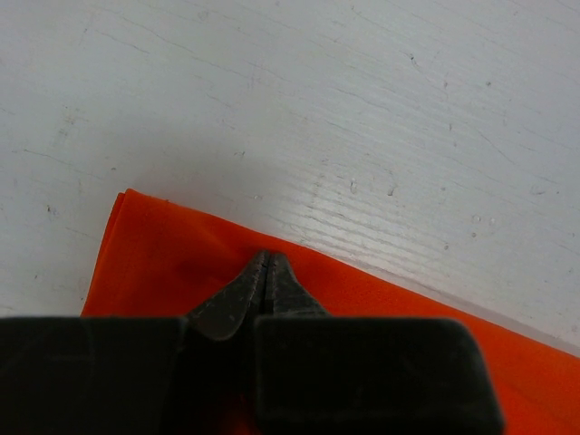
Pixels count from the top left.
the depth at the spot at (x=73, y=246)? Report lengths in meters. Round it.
about 0.15 meters
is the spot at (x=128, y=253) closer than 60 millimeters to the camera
no
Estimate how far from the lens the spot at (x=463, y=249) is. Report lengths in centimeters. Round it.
about 16 centimeters
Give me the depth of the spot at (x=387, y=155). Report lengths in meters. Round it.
about 0.16 meters
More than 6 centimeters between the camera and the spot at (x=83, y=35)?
yes
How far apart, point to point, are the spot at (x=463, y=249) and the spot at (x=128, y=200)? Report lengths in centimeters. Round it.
about 15 centimeters
